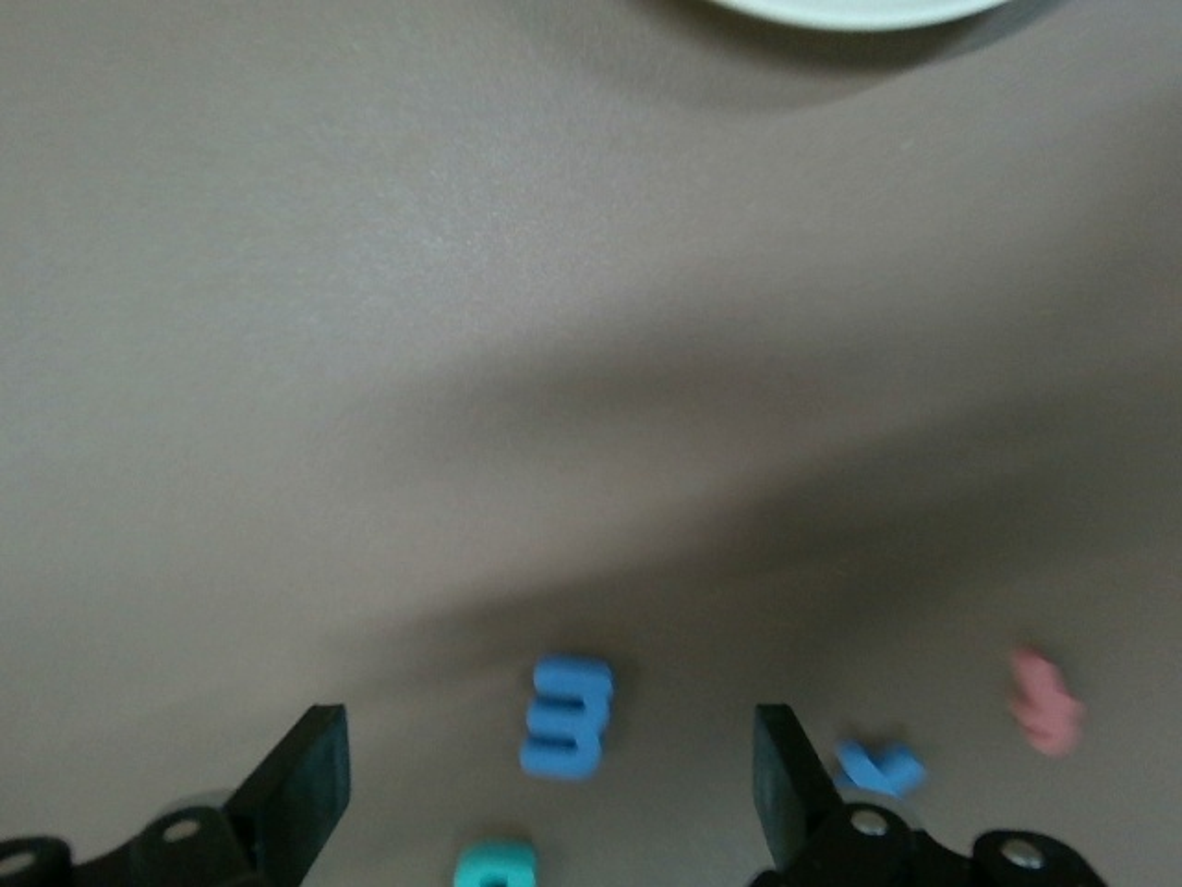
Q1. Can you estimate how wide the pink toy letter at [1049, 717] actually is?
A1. 1.8 cm

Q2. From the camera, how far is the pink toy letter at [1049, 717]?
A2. 22.5 cm

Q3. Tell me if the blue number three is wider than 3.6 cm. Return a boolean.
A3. False

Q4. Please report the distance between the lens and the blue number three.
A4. 21.9 cm

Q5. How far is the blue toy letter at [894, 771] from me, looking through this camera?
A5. 22.7 cm

